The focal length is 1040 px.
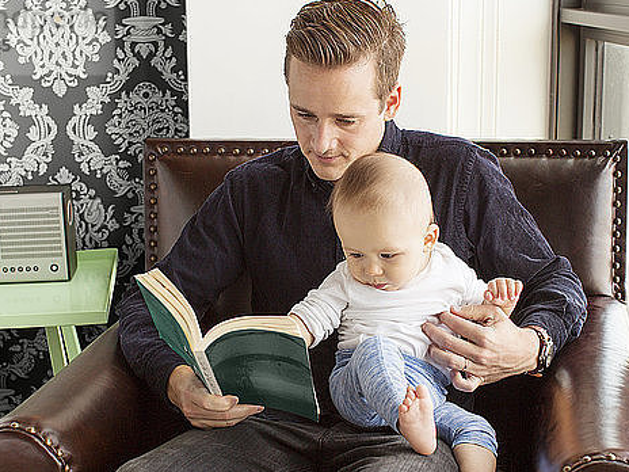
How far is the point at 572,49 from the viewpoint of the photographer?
249 centimetres

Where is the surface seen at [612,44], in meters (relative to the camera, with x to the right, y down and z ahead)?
(0.68, -0.44, 2.37)

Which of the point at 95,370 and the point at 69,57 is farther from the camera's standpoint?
the point at 69,57

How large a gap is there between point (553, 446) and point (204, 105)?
4.33 feet

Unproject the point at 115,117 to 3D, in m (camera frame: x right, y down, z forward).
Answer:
(-0.50, -0.30, 2.63)

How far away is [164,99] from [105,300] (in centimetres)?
63

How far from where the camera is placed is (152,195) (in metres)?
2.04

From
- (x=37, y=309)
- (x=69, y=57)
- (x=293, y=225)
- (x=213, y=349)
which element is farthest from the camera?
(x=69, y=57)

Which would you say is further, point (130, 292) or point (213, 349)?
point (130, 292)

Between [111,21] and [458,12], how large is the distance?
2.79ft

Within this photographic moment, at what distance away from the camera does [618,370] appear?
1.58 meters

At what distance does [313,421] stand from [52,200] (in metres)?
1.00

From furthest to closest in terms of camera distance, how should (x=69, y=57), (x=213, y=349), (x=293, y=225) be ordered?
(x=69, y=57)
(x=293, y=225)
(x=213, y=349)

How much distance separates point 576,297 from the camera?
5.52ft

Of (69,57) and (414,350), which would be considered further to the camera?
(69,57)

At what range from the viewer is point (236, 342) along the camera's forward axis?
145 centimetres

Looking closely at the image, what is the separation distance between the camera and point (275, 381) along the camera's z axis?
4.90ft

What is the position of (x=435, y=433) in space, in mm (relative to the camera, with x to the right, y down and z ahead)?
(176, 286, 1503)

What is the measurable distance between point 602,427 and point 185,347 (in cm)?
59

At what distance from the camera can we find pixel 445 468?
56.9 inches

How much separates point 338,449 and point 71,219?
1.08 metres

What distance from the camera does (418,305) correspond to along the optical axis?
1.59 m

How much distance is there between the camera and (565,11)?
2.45m
